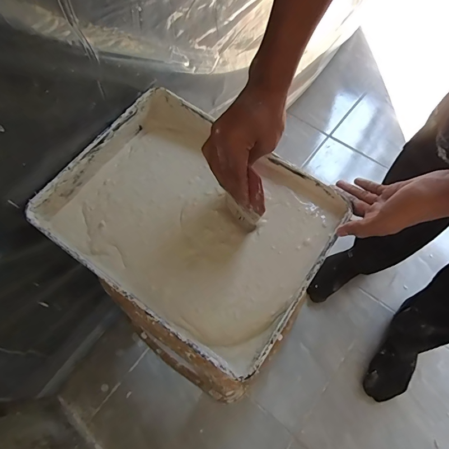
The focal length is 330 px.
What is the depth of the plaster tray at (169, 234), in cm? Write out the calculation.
Edges: (86, 147), (301, 298)
Actual size ≈ 35.8 cm
Size in the image = √((301 - 86)² + (298 - 147)²) = 263 px
Distance = focal length × actual size / size in the image = 330 × 35.8 / 263 = 44.9 cm
